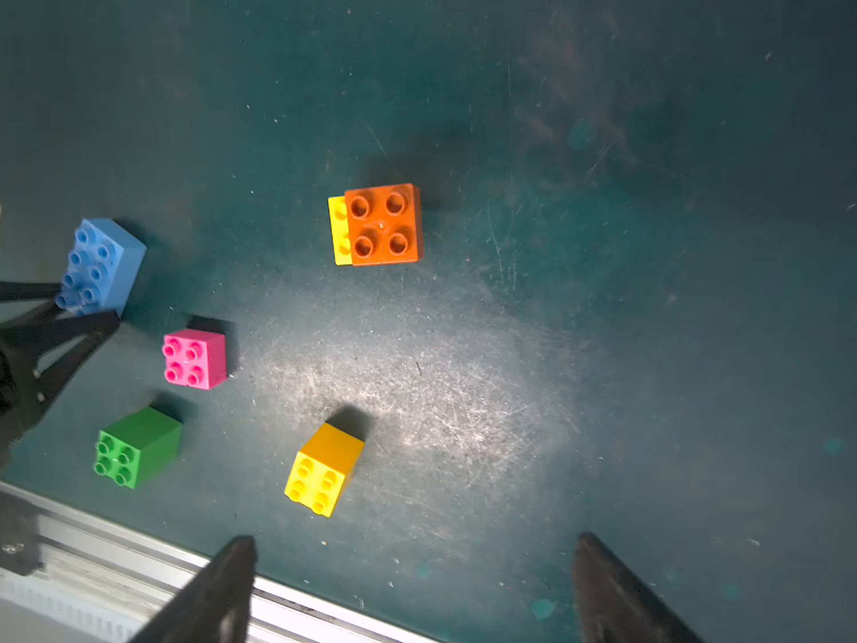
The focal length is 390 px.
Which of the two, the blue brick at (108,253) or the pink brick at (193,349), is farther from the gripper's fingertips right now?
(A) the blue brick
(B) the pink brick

(A)

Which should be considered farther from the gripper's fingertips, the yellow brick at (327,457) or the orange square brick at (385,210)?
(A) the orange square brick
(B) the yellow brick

(B)

